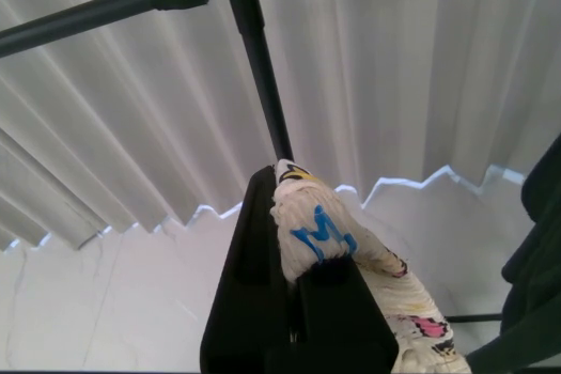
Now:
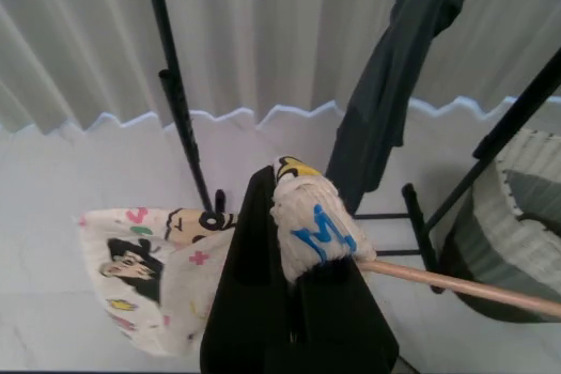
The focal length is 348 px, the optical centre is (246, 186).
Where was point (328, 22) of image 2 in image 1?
[439, 91]
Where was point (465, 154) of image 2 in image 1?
out of view
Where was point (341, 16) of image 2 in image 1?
[454, 82]
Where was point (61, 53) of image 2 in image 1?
[160, 160]
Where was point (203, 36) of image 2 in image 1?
[297, 125]
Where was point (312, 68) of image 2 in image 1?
[422, 139]
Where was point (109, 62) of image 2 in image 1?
[205, 161]
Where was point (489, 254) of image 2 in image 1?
out of view
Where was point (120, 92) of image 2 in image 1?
[216, 186]
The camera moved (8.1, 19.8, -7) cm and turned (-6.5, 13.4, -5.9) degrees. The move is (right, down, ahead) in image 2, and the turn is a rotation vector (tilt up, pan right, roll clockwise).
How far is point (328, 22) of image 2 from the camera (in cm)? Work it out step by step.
Match in image 1: (439, 91)
Lens distortion: small
Without the rotation = (439, 91) rotated by (6.5, -13.4, 5.9) degrees = (357, 74)
Parallax in y = 74 - 22 = 52 px
Pixels from centre = 74 - 186 = -112 px
Depth = (focal length * move down - pixels from centre * move ahead) / parallax = (348 * 19.8 - (-112) * (-7)) / 52 = (6890.4 - 784) / 52 = 6106.4 / 52 = 117.4 cm
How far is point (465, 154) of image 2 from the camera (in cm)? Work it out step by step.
Match in image 1: out of view, so can't triangulate
Estimated depth: about 141.3 cm
